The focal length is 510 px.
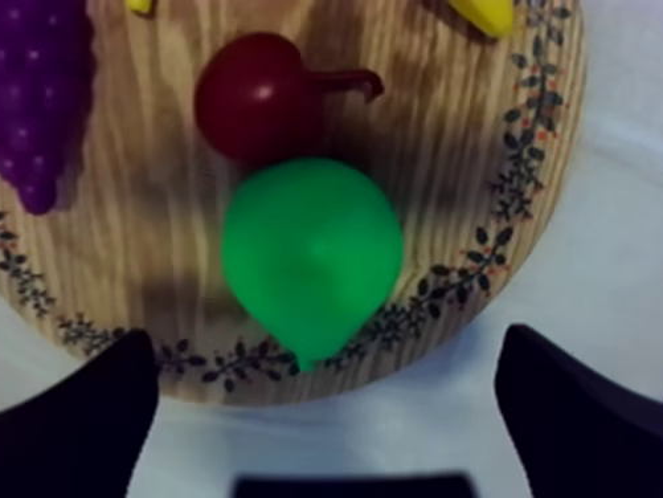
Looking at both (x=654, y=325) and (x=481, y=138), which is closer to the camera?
(x=481, y=138)

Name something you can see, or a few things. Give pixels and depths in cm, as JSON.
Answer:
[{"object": "pear", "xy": [311, 258], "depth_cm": 17.6}, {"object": "wooden board", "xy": [142, 285], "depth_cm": 24.0}]

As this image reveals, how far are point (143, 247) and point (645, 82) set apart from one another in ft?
0.85

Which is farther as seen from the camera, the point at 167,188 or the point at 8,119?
the point at 167,188

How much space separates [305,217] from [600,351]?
0.19 m

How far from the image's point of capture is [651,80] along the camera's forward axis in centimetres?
20.7

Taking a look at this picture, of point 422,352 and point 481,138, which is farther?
point 422,352

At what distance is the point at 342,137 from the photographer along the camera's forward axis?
222 mm

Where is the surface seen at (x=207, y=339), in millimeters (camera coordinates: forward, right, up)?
(245, -61, -45)

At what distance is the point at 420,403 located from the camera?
263 mm

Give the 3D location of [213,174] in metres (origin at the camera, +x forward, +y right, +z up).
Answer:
(0.228, -0.054, 0.034)

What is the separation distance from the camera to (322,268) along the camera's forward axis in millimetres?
178

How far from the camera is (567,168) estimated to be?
21.0cm

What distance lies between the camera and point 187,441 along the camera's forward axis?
275 mm

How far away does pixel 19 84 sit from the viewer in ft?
0.54

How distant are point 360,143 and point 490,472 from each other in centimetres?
20.8

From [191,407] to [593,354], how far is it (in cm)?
22.6

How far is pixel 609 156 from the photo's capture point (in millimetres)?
220
